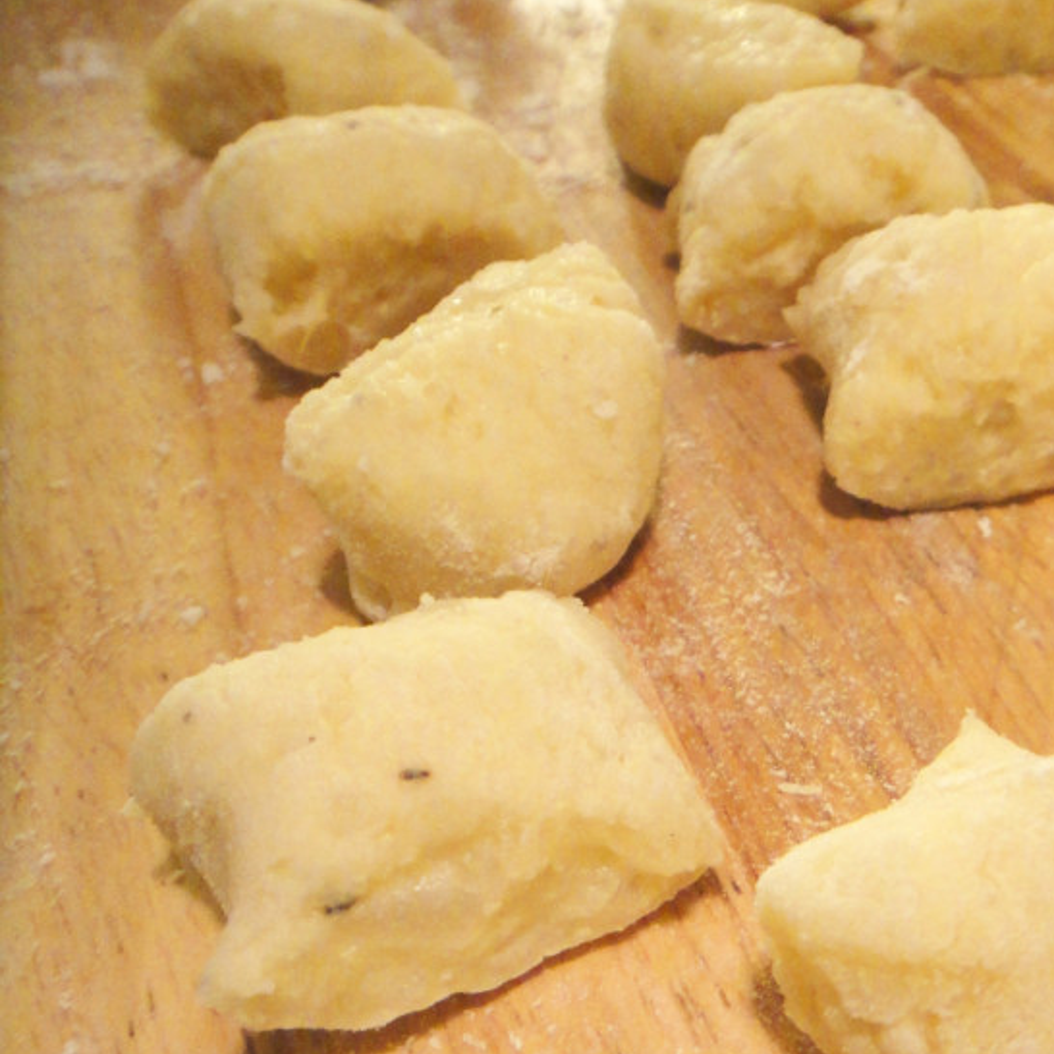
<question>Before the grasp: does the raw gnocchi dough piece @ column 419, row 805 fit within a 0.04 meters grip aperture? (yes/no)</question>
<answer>Yes.</answer>
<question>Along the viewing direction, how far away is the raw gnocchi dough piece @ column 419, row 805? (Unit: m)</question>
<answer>Roughly 0.110 meters from the viewpoint.</answer>
